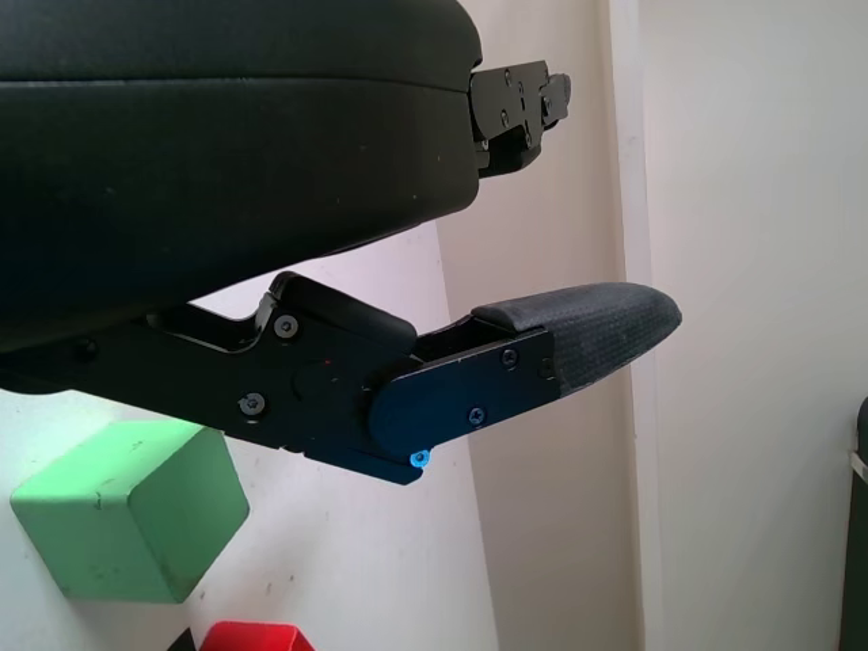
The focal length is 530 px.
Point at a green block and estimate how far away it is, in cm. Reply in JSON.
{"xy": [130, 522], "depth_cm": 15.9}
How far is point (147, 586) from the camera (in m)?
0.17
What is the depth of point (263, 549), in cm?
29.4
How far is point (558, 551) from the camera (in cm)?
74.4
